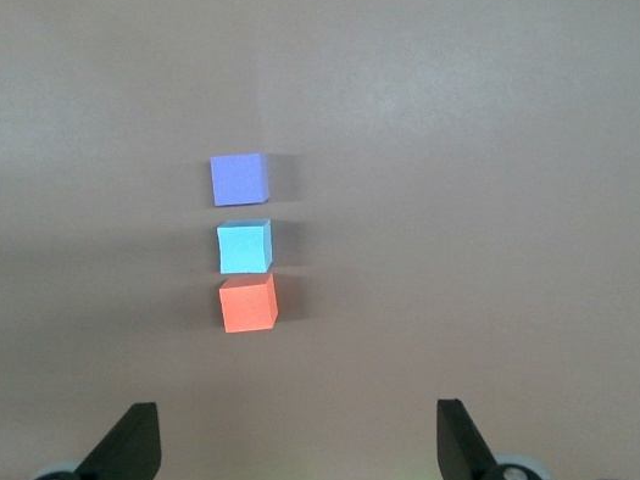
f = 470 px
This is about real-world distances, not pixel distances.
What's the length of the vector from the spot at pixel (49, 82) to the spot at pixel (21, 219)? The distance is about 191 millimetres.
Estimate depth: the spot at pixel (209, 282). Somewhere near 663 millimetres.
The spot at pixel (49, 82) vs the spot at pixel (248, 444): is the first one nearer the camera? yes
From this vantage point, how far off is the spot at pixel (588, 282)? About 641 millimetres.
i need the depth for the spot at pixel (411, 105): That's 605 millimetres.
